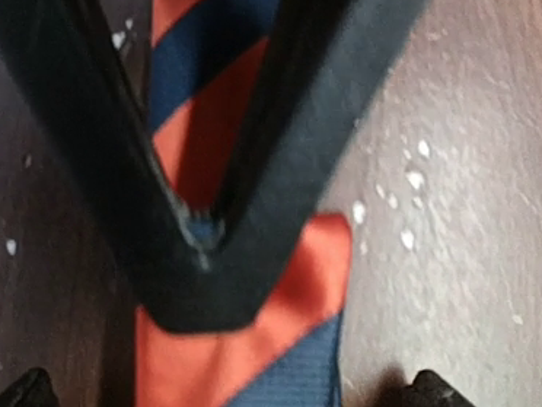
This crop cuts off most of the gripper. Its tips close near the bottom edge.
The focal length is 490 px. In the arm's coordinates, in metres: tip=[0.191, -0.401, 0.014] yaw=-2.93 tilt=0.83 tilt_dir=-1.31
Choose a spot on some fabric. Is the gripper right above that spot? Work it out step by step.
Fabric: pixel (233, 406)
Where the gripper would land: (230, 402)
Gap right in the image ≈ 0.002 m
Gap up in the image ≈ 0.003 m
Image right, in the arm's axes = (cos(yaw), sin(yaw)) = (cos(-2.93), sin(-2.93)) = (-0.978, -0.210)
Image up, in the arm's axes = (-sin(yaw), cos(yaw)) = (0.210, -0.978)
Move = gap right · image right + gap up · image up = 0.002 · (-0.978, -0.210) + 0.003 · (0.210, -0.978) = (-0.001, -0.003) m
New position = tip + move = (0.191, -0.401) + (-0.001, -0.003) = (0.190, -0.404) m
Distance to move = √((-0.001)² + (-0.003)²) = 0.003 m
Lined up (within 0.02 m)? 0.003 < 0.02, so yes
